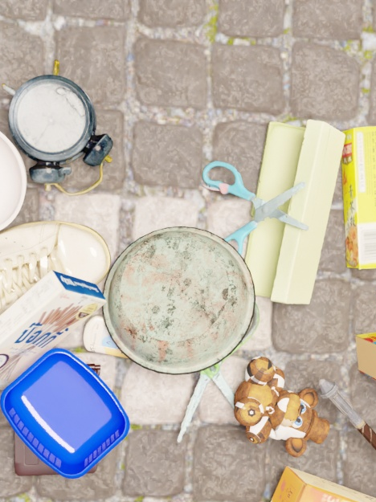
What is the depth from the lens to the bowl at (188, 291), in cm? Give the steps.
Opposite edges: (102, 308), (256, 307)
Real size across the line of sight ≈ 15.3 cm
Size in pixels = √((256 − 102)² + (308 − 307)²) = 154 px
Focal length ≈ 740 px
Depth = focal length × real size / size in pixels = 740 × 15.3 / 154 = 73.5 cm
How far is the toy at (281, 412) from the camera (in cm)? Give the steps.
Opposite edges: (238, 386), (323, 442)
Real size across the line of sight ≈ 10.7 cm
Size in pixels = √((323 − 238)² + (442 − 386)²) = 102 px
Depth = focal length × real size / size in pixels = 740 × 10.7 / 102 = 77.6 cm
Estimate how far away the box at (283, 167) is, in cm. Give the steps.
Opposite edges: (308, 119), (275, 302)
Real size across the line of sight ≈ 19.3 cm
Size in pixels = √((308 − 275)² + (302 − 119)²) = 186 px
Depth = focal length × real size / size in pixels = 740 × 19.3 / 186 = 76.8 cm
